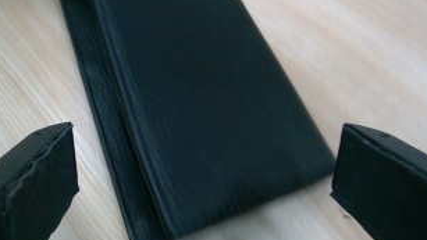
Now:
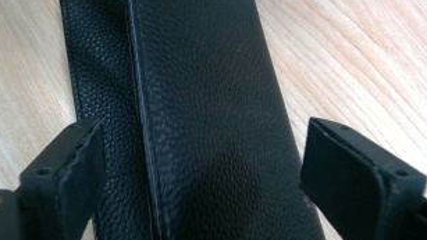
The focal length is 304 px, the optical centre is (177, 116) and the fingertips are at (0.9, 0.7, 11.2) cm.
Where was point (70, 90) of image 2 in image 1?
[64, 21]
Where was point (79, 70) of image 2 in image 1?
out of view
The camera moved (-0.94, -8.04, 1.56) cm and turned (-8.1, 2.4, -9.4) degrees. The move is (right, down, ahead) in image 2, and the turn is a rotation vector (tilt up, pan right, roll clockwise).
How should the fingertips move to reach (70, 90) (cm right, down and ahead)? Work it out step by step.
In image 1: (64, 21)
Lens distortion: small
Without the rotation = (64, 21) rotated by (8.1, -2.4, 9.4) degrees = (64, -51)
Parallax in y = -51 - 90 = -141 px
Pixels from centre = -51 - 116 = -167 px
Depth = (focal length · move down - pixels from centre · move ahead) / parallax = (304 · (-8.04) - (-167) · 1.56) / (-141) = (-2444.16 - (-260.52)) / (-141) = -2183.64 / (-141) = 15.5 cm
Right of the camera = (x - centre x) · depth / focal length = (70 - 177) · 15.5 / 304 = -5.5 cm
Down from the camera = (y - centre y) · depth / focal length = (90 - 116) · 15.5 / 304 = -1.3 cm
Offset = (right, down, depth) - fingertips = (-5.5, -1.3, 15.5) - (0.9, 0.7, 11.2) = (-6.4, -2.0, 4.3) cm
If I closed now, would that point be between the fingertips? no
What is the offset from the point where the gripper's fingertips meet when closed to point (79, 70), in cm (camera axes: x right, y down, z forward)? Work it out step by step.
In image 1: out of view, so can't triangulate
Depth ≈ 14.1 cm
Right of the camera = (x - centre x) · depth / focal length = (79 - 177) · 14.1 / 304 = -4.5 cm
Down from the camera = (y - centre y) · depth / focal length = (70 - 116) · 14.1 / 304 = -2.1 cm
Offset = (right, down, depth) - fingertips = (-4.5, -2.1, 14.1) - (0.9, 0.7, 11.2) = (-5.4, -2.8, 2.9) cm
If I closed now, would that point be between the fingertips? no
